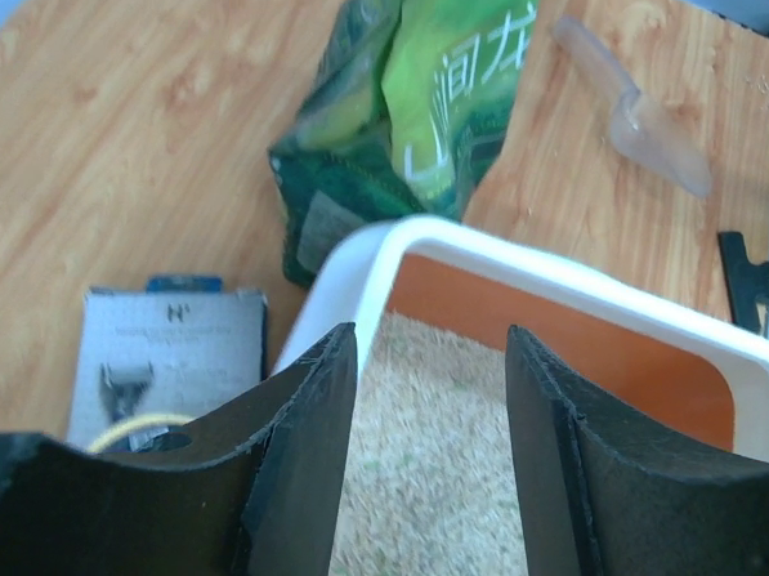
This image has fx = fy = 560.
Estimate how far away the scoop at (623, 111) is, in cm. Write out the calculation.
Physical size ~ 22.1 cm
Edge pixels: (554, 37), (702, 196)
Size in the image = sqrt((702 - 554)**2 + (196 - 37)**2) = 217 px
Depth = focal length * physical size / size in the image = 560 * 22.1 / 217 = 57.0 cm
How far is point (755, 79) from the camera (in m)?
0.618
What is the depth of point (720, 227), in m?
0.534
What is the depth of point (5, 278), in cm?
38.7
